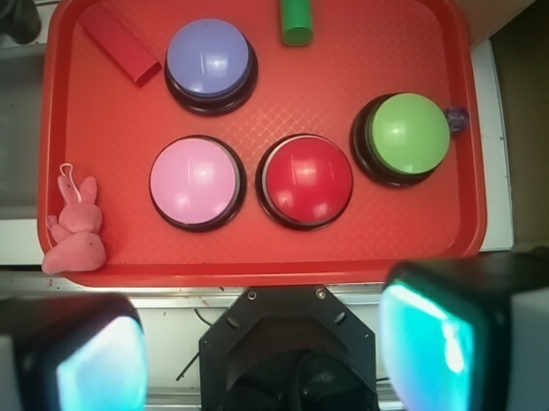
[request] need distance the spot at (452,33) to the tray located at (260,264)
I need it in centimeters. Digits only.
[reply] 29.8
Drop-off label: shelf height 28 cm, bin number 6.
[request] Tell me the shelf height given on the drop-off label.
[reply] 28 cm
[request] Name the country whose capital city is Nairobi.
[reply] Kenya
[request] In this picture, how far from the camera is the tray located at (260,264) in centimeters? Digits only.
[reply] 29.9
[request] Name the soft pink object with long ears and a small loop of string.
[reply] It is a small plush bunny.
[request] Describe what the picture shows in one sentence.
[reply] A robot gripper's camera looks down at a red tray holding several round colored push buttons, a few small blocks and a pink plush toy.
[request] What distance separates the cylinder located at (297,8) from the spot at (33,129) in centimeters? Digits only.
[reply] 29.1
